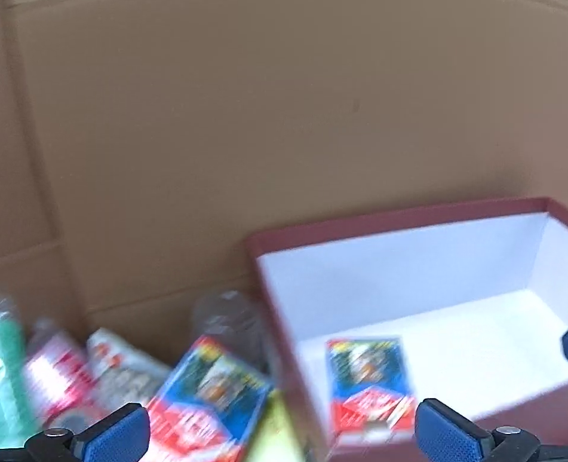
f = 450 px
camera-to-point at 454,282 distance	0.408 m
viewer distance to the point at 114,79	0.257 m
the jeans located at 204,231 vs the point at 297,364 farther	jeans not found
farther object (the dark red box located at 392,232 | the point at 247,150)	the dark red box located at 392,232
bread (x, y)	not visible
